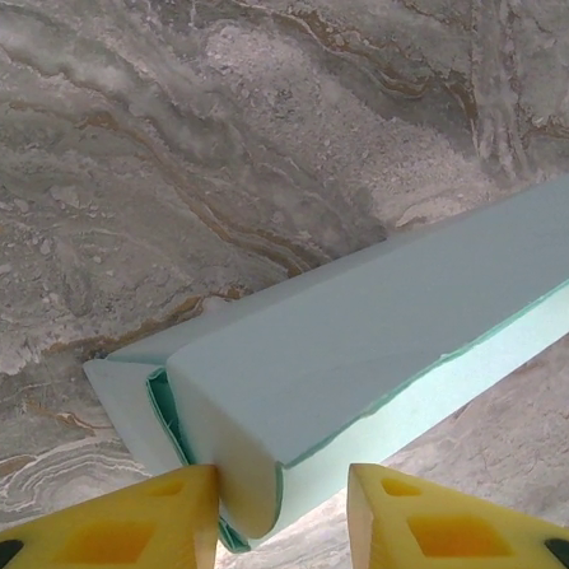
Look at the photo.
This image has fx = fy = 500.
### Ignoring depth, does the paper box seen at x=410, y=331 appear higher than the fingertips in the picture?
yes

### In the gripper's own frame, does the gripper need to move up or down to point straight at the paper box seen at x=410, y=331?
up

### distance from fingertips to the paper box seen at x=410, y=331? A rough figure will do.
0.04 meters

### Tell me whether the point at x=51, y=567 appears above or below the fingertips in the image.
below

